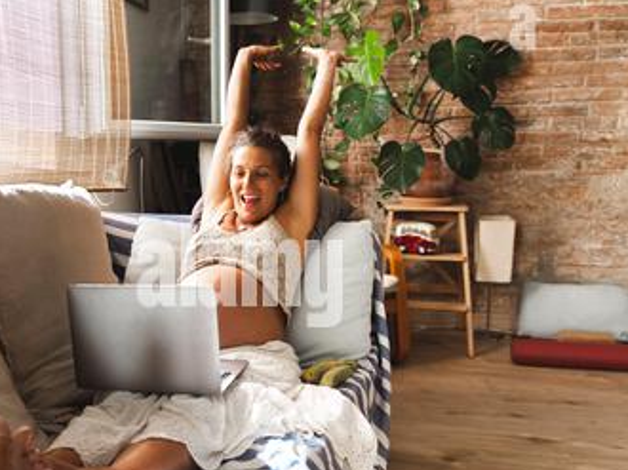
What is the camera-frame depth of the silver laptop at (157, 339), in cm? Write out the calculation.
Edges: (73, 358), (246, 362)
True size across the view ≈ 31.6 cm
Apparent size = √((246 - 73)² + (362 - 358)²) = 173 px
Focal length ≈ 700 px
Depth = focal length · true size / apparent size = 700 · 31.6 / 173 = 127.9 cm
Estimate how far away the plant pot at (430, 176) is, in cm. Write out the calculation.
Edges: (427, 148), (427, 204)
True size across the view ≈ 27.8 cm
Apparent size = 204 - 148 = 56 px
Depth = focal length · true size / apparent size = 700 · 27.8 / 56 = 347.5 cm
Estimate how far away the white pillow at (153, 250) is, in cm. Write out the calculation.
Edges: (165, 219), (150, 284)
True size across the view ≈ 19.0 cm
Apparent size = √((165 - 150)² + (284 - 219)²) = 67 px
Depth = focal length · true size / apparent size = 700 · 19.0 / 67 = 198.5 cm
